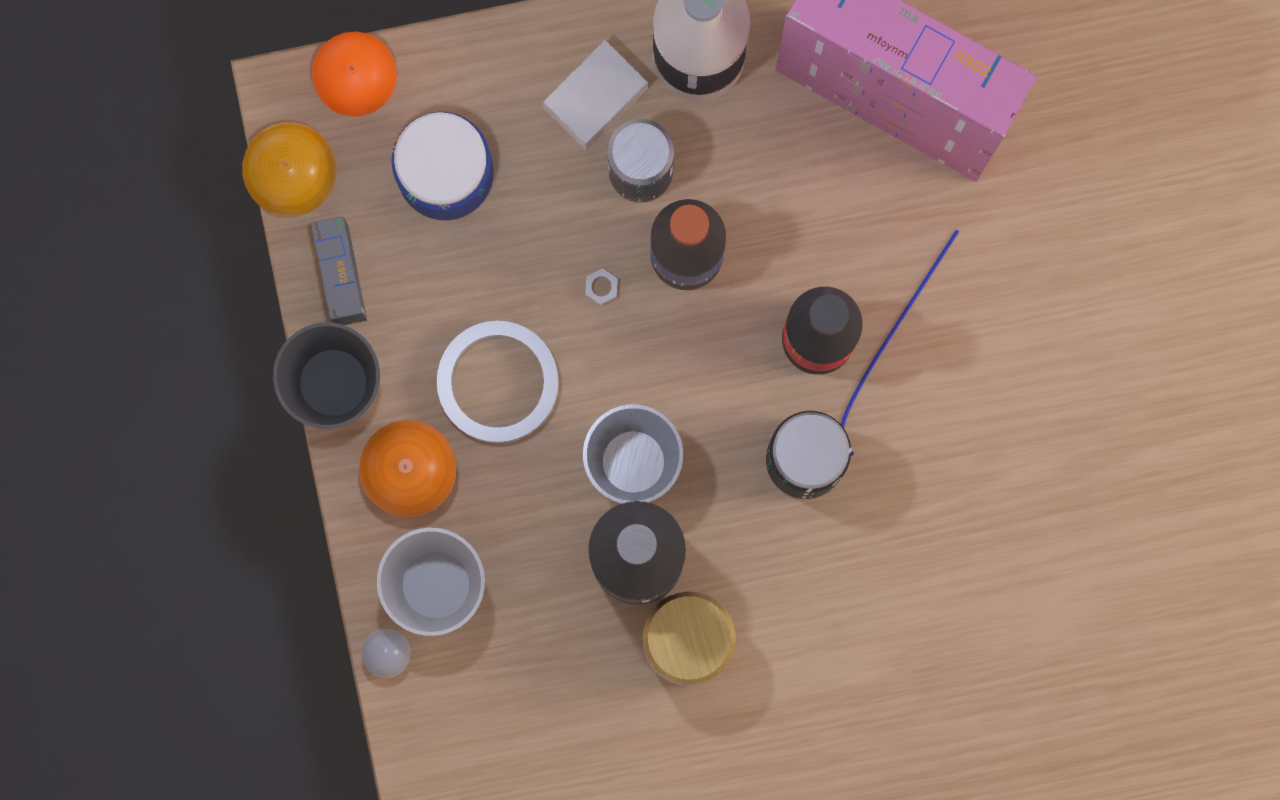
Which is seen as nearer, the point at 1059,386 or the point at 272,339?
the point at 1059,386

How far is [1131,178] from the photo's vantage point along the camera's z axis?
3.81m

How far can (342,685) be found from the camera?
447.4 cm

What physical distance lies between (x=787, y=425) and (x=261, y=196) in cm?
47.2

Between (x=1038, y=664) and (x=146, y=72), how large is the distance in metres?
1.21

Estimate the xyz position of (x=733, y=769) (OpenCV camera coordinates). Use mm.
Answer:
(76, 302, 3779)

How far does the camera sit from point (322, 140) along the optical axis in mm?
3764

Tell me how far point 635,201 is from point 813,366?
21.3 cm

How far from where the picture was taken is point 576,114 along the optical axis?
377.3 cm

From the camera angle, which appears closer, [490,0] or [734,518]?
[734,518]

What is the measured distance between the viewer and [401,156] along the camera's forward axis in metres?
3.71

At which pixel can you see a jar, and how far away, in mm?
(442, 165), 3708 mm

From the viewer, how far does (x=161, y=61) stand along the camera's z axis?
451.6 centimetres

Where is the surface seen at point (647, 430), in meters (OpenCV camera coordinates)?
(0.006, 0.025, 3.775)

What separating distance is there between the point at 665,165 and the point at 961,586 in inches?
16.99

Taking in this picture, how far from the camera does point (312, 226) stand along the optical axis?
147.23 inches

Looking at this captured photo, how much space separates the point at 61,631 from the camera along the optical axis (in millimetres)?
4478

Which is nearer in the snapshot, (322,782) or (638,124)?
(638,124)
